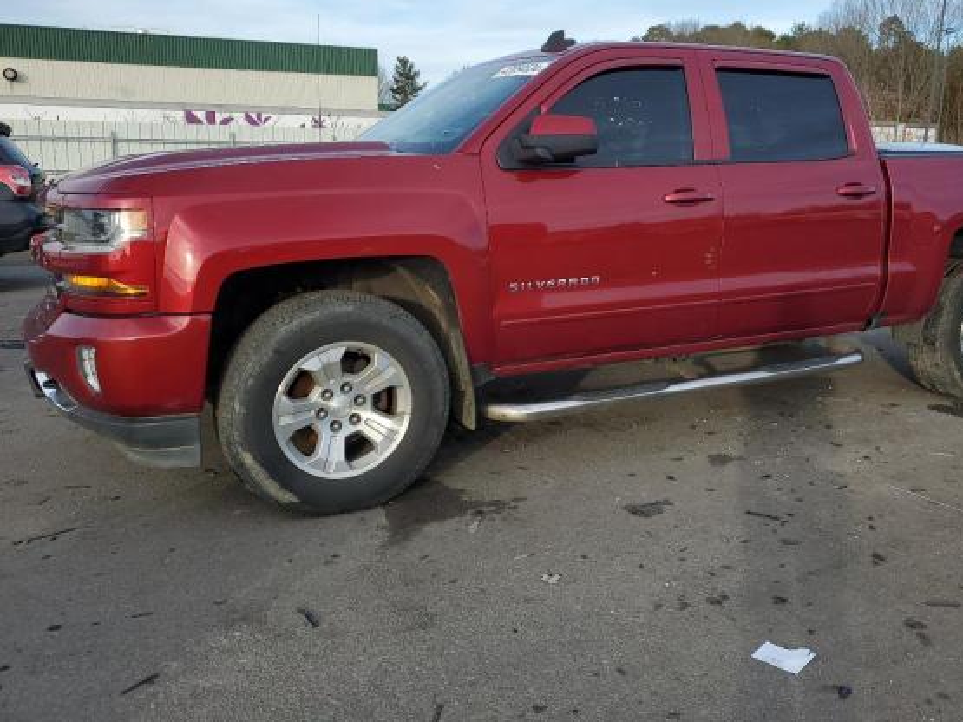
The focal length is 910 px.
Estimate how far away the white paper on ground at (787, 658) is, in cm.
270.3
